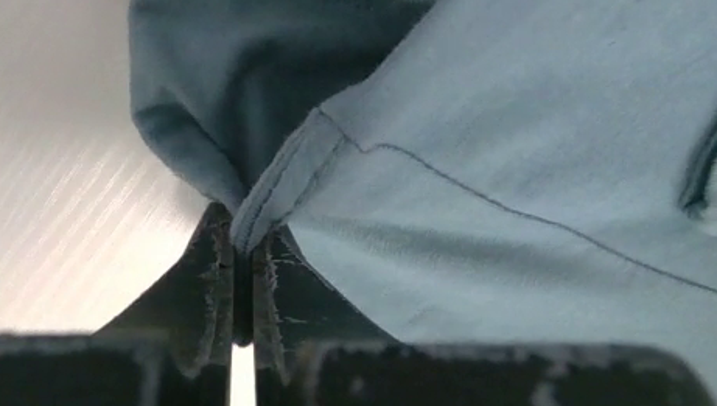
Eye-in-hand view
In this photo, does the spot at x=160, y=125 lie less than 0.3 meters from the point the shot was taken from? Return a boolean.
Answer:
True
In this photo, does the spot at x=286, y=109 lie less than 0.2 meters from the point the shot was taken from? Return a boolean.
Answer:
True
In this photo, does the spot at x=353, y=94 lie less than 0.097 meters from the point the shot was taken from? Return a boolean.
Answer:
False
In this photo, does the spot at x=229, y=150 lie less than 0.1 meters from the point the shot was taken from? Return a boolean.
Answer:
False
